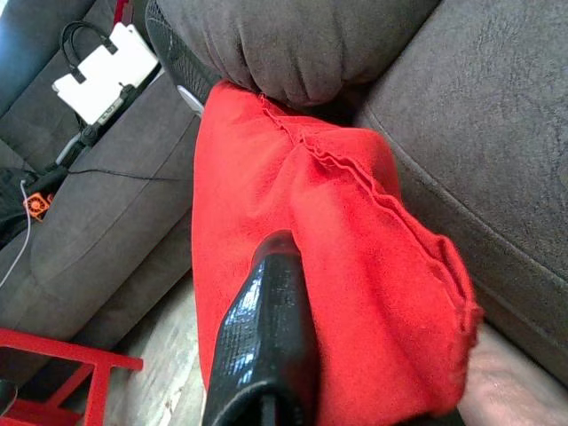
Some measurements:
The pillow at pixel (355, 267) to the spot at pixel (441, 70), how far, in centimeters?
14.7 centimeters
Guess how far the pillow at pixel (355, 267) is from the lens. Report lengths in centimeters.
6.2 centimeters
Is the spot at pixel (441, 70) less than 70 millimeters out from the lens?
Nope
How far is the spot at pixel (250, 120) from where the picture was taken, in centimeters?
21.9 centimeters
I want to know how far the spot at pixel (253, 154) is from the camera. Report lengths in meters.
0.175 meters
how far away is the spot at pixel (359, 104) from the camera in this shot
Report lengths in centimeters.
23.4 centimeters
